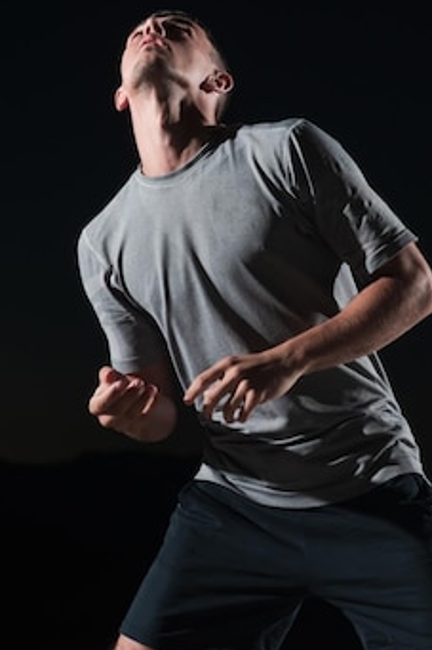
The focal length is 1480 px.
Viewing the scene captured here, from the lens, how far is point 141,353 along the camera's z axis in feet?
13.1

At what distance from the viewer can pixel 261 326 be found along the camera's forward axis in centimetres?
365

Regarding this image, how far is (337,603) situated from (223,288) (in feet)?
2.67

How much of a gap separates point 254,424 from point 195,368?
0.25 metres

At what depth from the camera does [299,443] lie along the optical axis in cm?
361

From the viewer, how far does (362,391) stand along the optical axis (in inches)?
144

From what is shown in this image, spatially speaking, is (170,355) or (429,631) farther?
(170,355)

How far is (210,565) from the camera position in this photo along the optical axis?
358 cm

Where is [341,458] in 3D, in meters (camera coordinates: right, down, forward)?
(0.31, 0.32, 3.58)

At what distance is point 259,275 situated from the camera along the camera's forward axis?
11.9 ft

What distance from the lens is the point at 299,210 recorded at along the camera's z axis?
3.59m

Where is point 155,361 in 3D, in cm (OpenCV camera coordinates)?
(-16, 10, 401)

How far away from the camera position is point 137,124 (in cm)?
383

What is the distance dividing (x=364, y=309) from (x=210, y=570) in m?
0.74

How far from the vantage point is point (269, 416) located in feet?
11.9

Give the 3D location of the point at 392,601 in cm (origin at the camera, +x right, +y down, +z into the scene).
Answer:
(41, 64, 342)

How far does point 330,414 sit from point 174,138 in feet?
2.68

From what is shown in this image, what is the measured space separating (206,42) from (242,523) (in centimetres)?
126

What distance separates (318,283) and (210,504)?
24.1 inches
